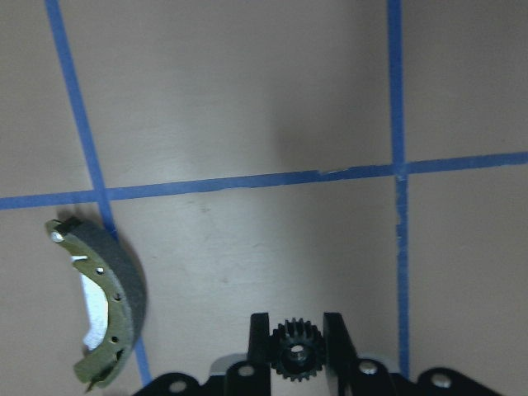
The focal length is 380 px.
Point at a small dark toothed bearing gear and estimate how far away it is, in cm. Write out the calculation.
Position in the image: (298, 342)
Endpoints: (297, 321), (298, 380)
Span in pixels = sqrt((298 - 297)^2 + (380 - 321)^2) = 59 px
Real span ≈ 2.3 cm
Distance from the camera = focal length * real span / span in pixels = 380 * 2.3 / 59 = 14.8 cm
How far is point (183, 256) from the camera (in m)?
0.31
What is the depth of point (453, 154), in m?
0.30
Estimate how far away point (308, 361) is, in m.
0.15
